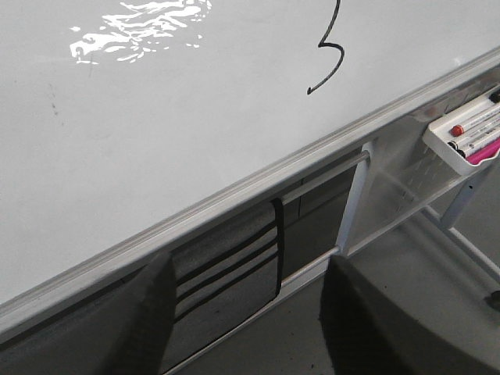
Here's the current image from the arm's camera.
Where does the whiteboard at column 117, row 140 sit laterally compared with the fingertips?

Should be 9.2 centimetres to the left.

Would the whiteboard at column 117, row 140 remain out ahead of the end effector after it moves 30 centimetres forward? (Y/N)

N

